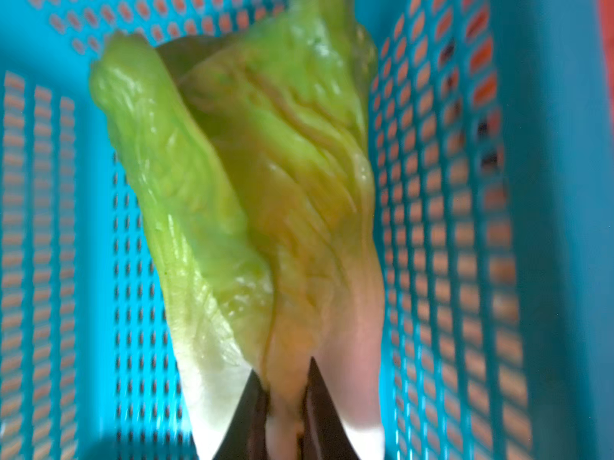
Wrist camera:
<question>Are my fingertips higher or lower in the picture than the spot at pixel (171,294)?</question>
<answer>Lower</answer>
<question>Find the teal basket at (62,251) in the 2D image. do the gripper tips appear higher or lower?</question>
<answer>Lower</answer>
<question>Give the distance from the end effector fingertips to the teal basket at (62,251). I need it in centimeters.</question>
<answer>About 17.1 cm</answer>
